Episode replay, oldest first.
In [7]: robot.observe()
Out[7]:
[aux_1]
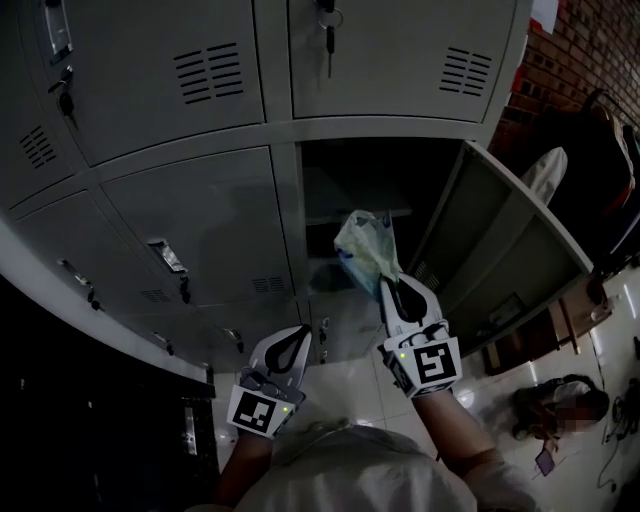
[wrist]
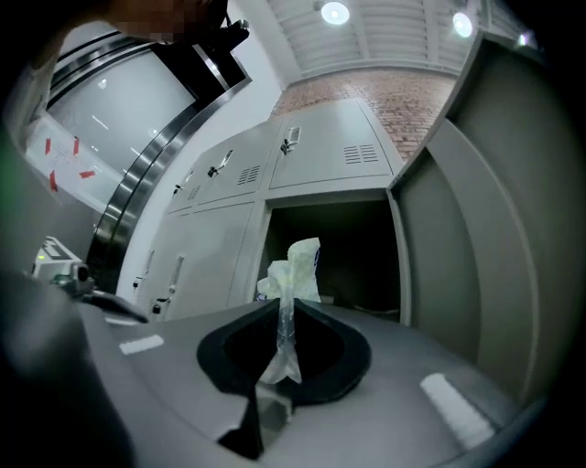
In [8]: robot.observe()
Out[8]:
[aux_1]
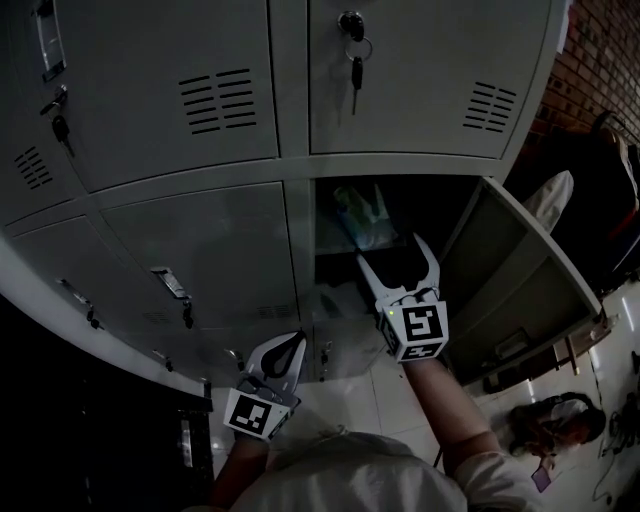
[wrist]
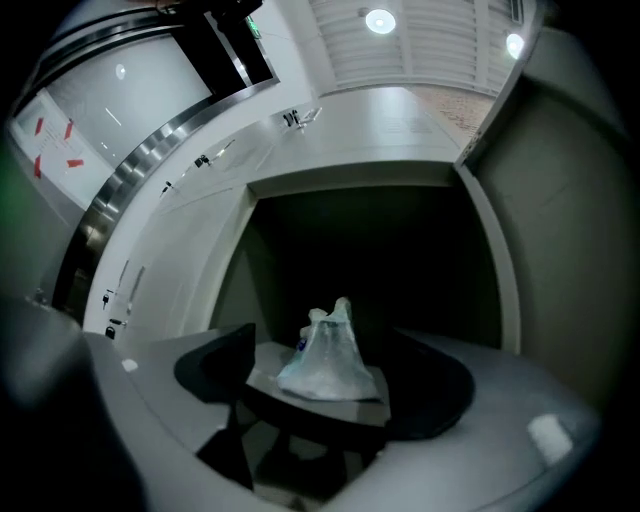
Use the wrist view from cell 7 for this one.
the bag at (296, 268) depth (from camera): 11.2 cm
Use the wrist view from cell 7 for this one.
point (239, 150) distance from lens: 47.5 cm
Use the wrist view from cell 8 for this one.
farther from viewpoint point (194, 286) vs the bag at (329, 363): point (194, 286)
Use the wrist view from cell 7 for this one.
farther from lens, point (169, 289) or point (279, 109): point (279, 109)
